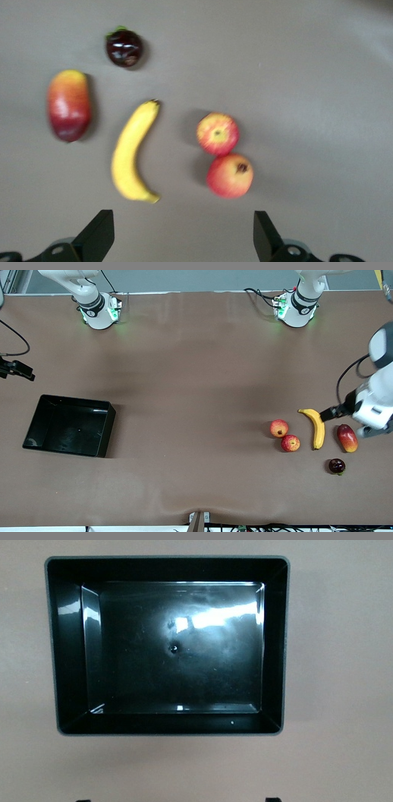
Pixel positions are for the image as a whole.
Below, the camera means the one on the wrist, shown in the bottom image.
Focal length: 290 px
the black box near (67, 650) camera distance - 17.4 inches.
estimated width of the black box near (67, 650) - 12.8 inches.
